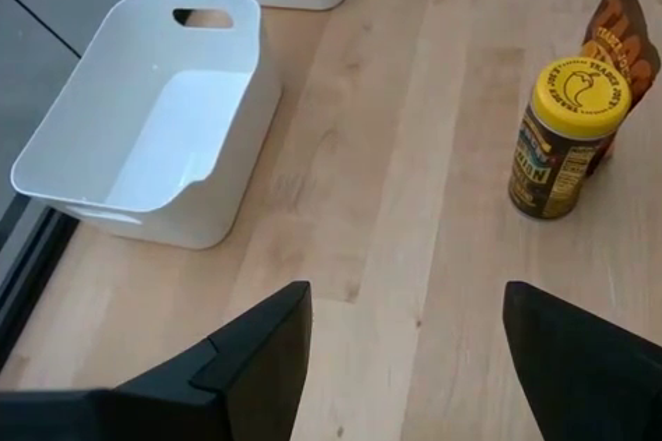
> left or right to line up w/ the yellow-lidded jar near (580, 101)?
Right, judging by the image.
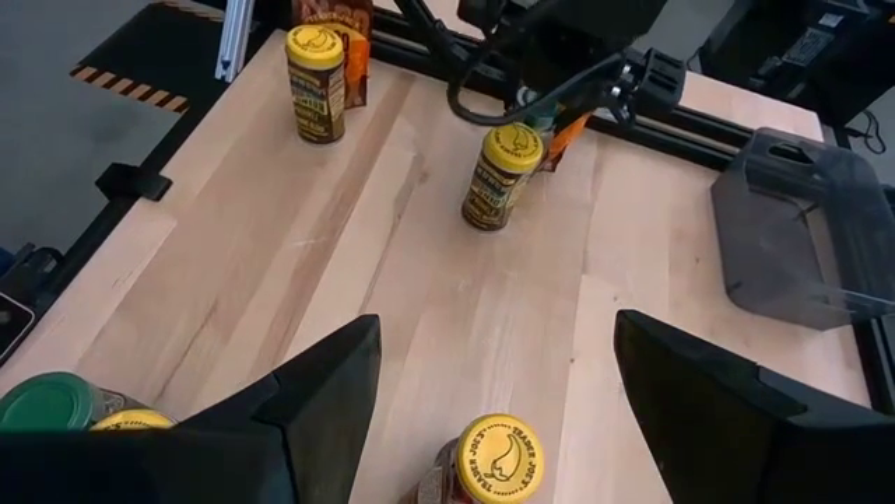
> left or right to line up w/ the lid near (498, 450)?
Right, judging by the image.
